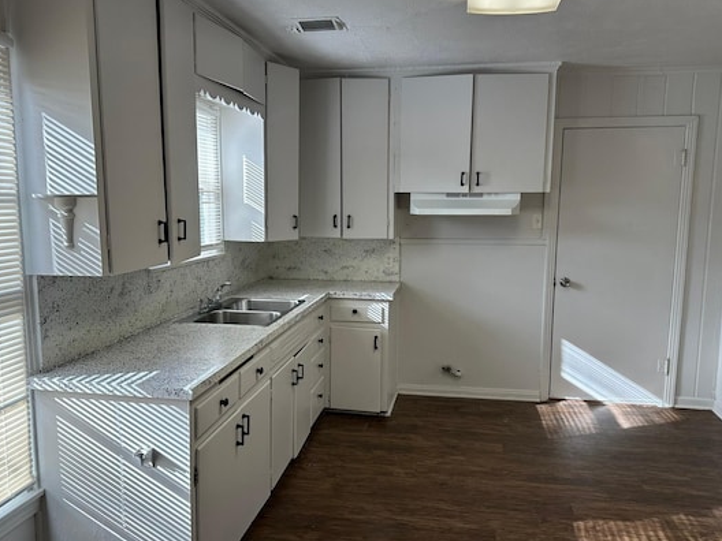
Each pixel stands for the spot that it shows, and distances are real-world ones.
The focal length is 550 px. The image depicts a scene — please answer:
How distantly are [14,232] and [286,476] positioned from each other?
1.87 metres

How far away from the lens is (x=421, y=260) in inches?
167

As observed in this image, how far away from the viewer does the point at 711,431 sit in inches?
142

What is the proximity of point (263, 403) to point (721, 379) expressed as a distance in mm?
3314

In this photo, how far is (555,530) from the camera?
8.30 feet

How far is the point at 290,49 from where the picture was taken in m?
3.45

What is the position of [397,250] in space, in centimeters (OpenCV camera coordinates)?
(28, -15, 425)

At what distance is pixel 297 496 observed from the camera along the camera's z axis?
2828 millimetres

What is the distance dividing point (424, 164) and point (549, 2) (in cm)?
153

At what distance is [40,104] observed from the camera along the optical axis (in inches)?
73.7

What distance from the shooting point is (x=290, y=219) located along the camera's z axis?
375 cm

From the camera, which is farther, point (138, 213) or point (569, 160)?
point (569, 160)

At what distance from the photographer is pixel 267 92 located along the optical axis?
338cm

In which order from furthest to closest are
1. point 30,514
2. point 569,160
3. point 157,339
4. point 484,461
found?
point 569,160, point 484,461, point 157,339, point 30,514

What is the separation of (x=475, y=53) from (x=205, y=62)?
1726 millimetres

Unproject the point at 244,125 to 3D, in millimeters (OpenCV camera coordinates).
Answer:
(-708, -882, 3352)

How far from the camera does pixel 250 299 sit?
3.51 m

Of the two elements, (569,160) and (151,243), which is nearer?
(151,243)

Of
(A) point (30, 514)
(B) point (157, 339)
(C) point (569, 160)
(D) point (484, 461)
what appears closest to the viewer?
(A) point (30, 514)

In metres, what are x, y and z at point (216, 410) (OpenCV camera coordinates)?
(-0.54, 0.53, 2.06)

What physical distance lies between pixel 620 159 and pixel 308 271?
2.46 metres

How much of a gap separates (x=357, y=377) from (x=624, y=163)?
245 cm

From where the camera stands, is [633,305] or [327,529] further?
[633,305]
